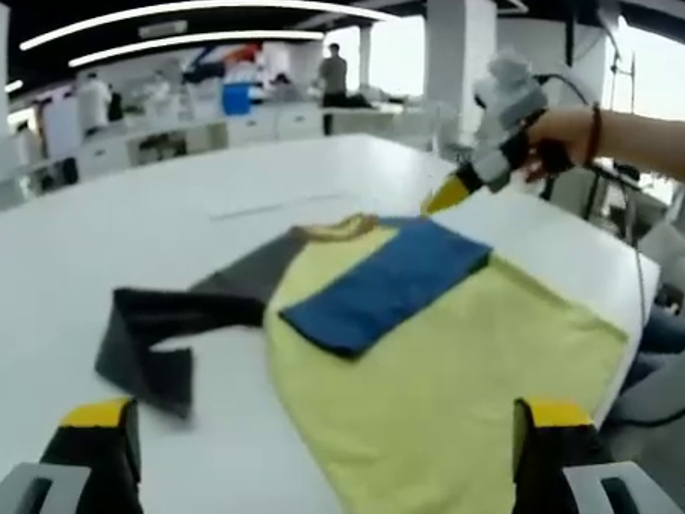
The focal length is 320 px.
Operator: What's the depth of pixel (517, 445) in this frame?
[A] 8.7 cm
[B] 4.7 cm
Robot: [A] 8.7 cm
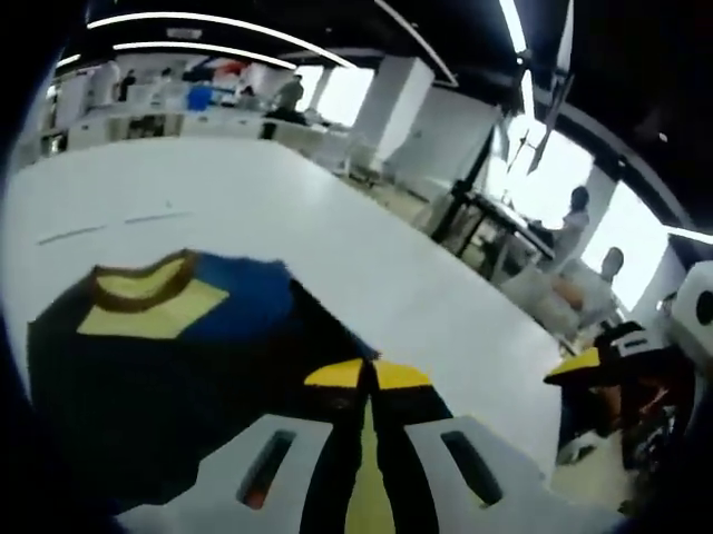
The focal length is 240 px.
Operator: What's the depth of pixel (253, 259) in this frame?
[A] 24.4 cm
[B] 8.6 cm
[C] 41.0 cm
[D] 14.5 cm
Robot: [A] 24.4 cm
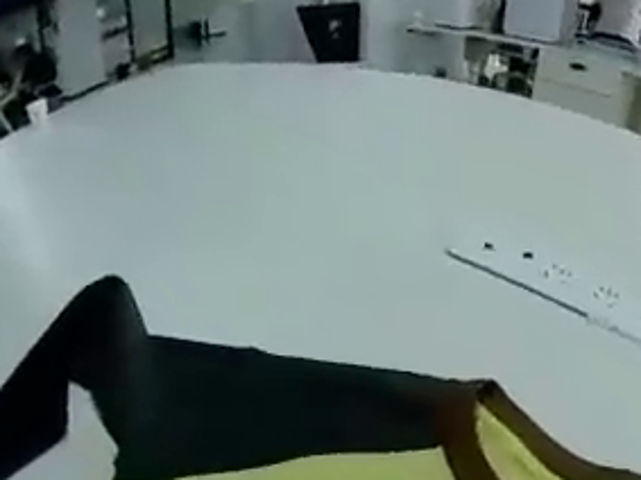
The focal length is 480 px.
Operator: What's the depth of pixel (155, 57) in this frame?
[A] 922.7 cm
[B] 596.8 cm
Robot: [B] 596.8 cm
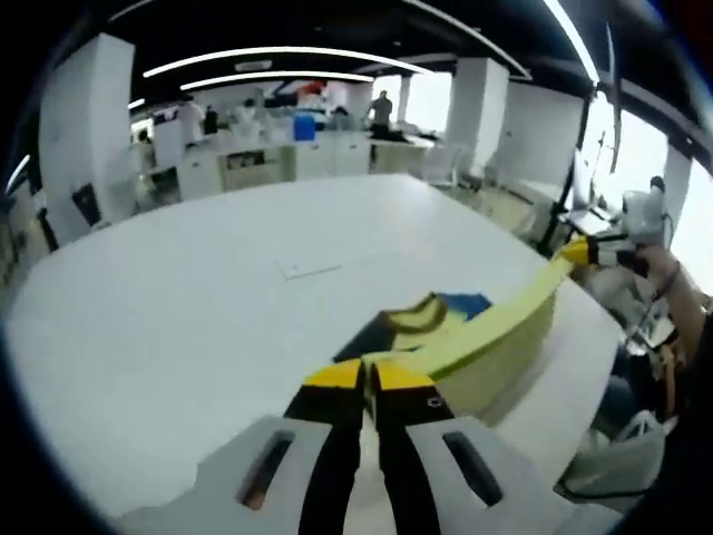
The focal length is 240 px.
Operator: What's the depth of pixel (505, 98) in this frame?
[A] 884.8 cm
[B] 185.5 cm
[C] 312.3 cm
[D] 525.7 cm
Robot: [C] 312.3 cm
